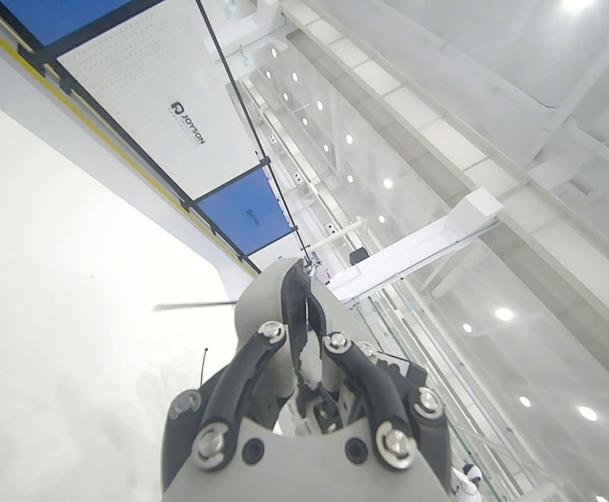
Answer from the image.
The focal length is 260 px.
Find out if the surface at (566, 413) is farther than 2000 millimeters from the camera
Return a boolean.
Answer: True
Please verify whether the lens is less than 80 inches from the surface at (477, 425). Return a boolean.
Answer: False
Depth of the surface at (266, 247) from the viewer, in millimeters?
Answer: 3767 millimeters.
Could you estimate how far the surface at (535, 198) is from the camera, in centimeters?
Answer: 264.8 centimeters.
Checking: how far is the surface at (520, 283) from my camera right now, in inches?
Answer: 117.9 inches.
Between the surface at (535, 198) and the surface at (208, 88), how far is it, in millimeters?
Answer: 3292 millimeters.
